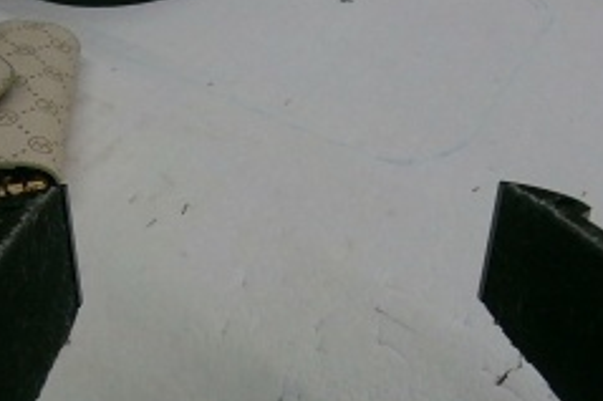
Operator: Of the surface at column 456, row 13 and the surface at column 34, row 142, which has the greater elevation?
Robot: The surface at column 34, row 142.
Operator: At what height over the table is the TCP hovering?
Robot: ~51 mm.
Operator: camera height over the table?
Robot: ~141 mm.
